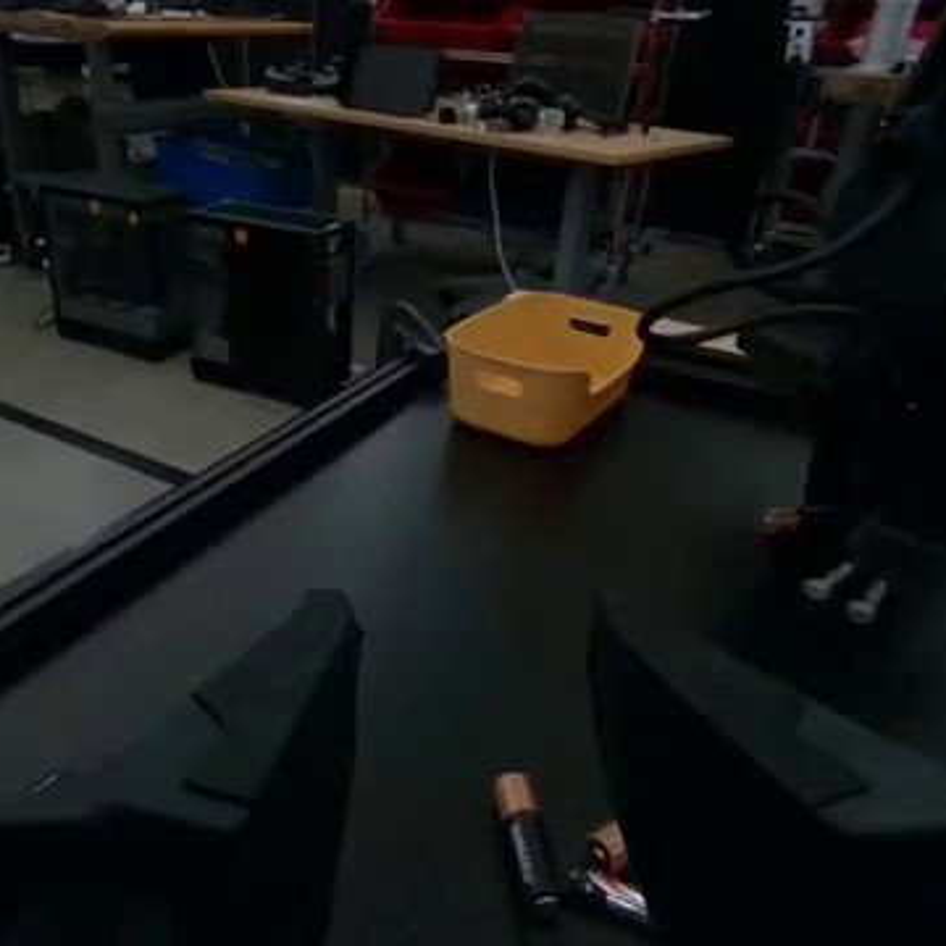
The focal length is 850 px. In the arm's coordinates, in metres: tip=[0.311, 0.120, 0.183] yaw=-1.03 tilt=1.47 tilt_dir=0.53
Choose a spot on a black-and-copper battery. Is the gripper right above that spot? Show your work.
Black-and-copper battery: at (513, 789)
Where the gripper would land: below the image
Offset right in the image: about 0.048 m
Offset up in the image: about 0.133 m
Image right, in the arm's axes = (cos(yaw), sin(yaw)) = (cos(-1.03), sin(-1.03)) = (0.515, -0.857)
Image up, in the arm's axes = (-sin(yaw), cos(yaw)) = (0.857, 0.515)
Move = offset right * image right + offset up * image up = 0.048 * (0.515, -0.857) + 0.133 * (0.857, 0.515) = (0.139, 0.027) m
Goal = tip + move = (0.311, 0.120) + (0.139, 0.027) = (0.450, 0.147) m
Length of the move = sqrt(0.139^2 + 0.027^2) = 0.142 m
Lined up (within 0.02 m)? 0.142 >= 0.02, so no
